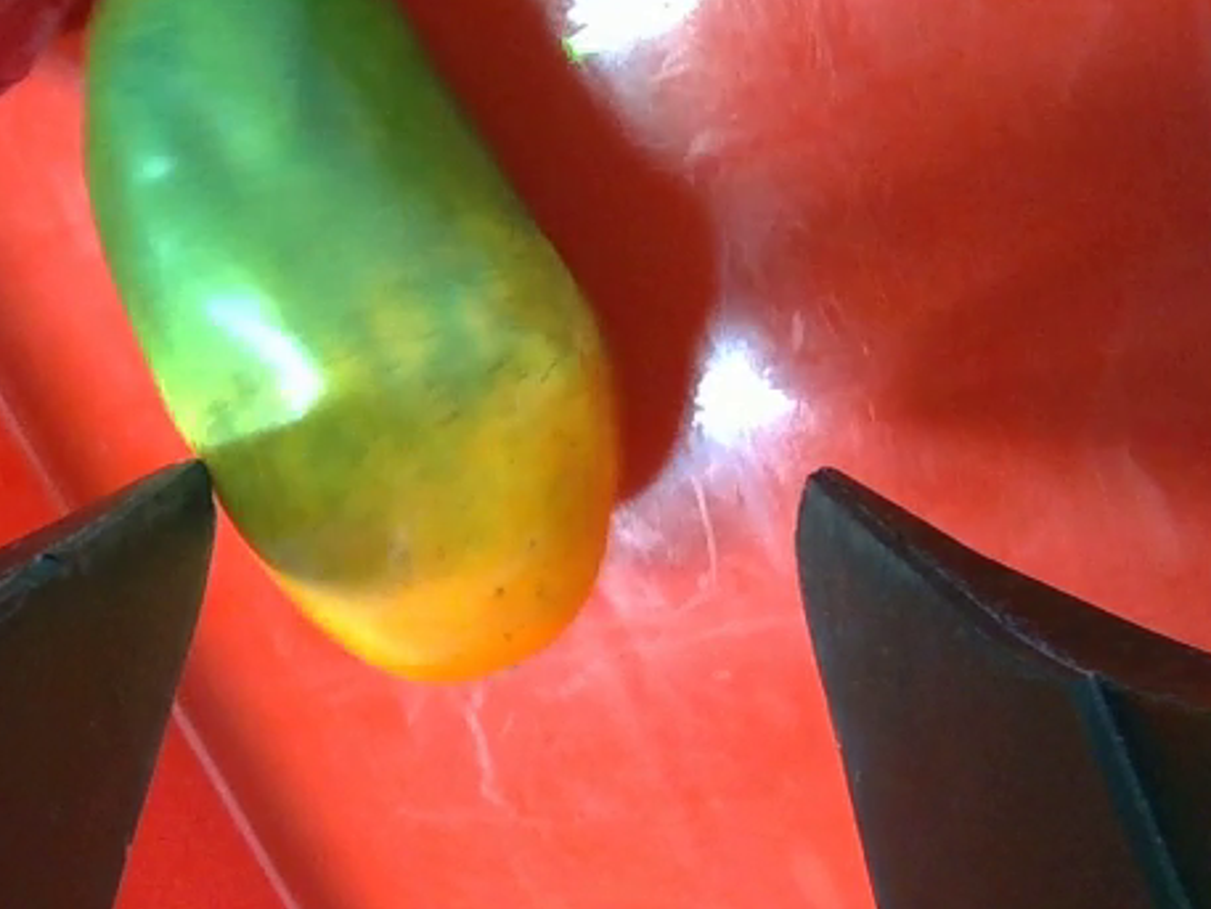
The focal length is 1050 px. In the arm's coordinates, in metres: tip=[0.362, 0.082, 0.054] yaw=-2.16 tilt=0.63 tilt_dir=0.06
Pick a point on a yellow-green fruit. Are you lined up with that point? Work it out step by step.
Yellow-green fruit: pixel (369, 340)
Going straight down, the gripper lands at: (497, 492)
Gap right in the image ≈ -0.011 m
Gap up in the image ≈ 0.027 m
Image right, in the arm's axes = (cos(yaw), sin(yaw)) = (cos(-2.16), sin(-2.16)) = (-0.556, -0.831)
Image up, in the arm's axes = (-sin(yaw), cos(yaw)) = (0.831, -0.556)
Move = gap right × image right + gap up × image up = -0.011 × (-0.556, -0.831) + 0.027 × (0.831, -0.556) = (0.029, -0.006) m
Target = tip + move = (0.362, 0.082) + (0.029, -0.006) = (0.391, 0.076) m
Distance to move = √(0.029² + (-0.006)²) = 0.030 m
Lined up (within 0.02 m)? 0.030 ≥ 0.02, so no
